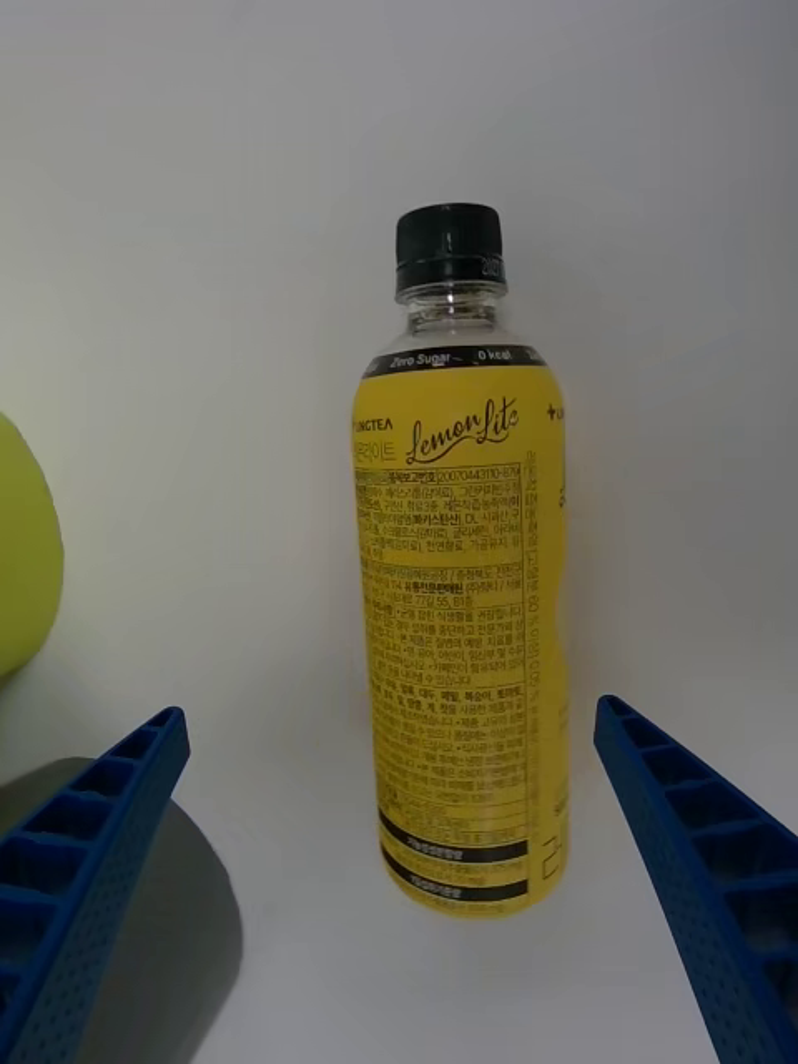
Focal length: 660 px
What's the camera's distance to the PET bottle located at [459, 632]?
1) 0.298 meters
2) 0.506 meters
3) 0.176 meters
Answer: 3) 0.176 meters
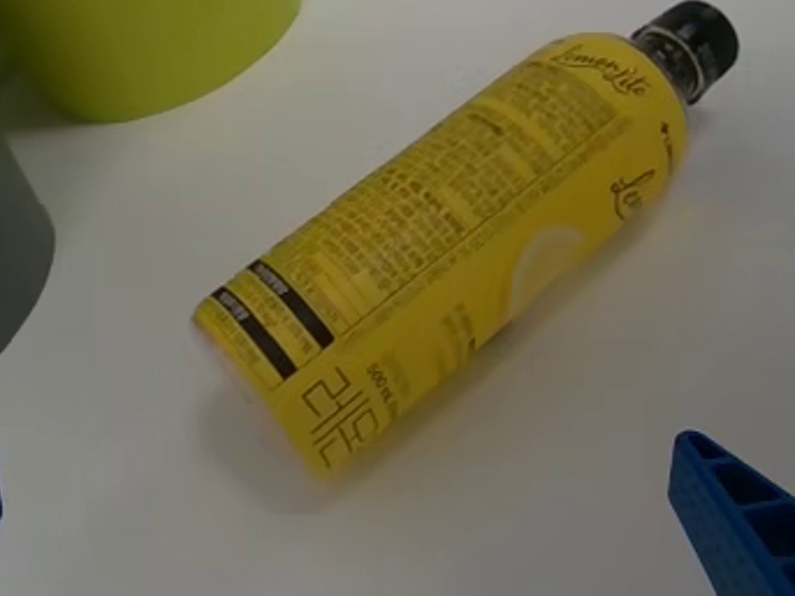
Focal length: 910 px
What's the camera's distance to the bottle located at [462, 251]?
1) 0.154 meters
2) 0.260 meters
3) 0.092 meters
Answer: 2) 0.260 meters
